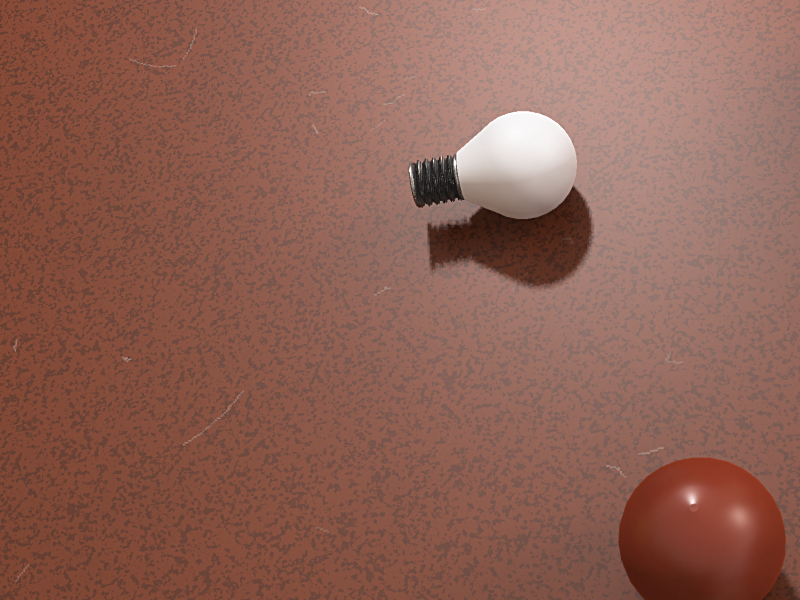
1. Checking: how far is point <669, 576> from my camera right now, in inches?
15.9in
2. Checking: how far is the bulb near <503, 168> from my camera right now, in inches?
18.8in
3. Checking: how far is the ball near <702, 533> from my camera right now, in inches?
15.8in
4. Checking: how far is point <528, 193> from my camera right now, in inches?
18.9in
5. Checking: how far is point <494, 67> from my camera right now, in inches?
20.9in
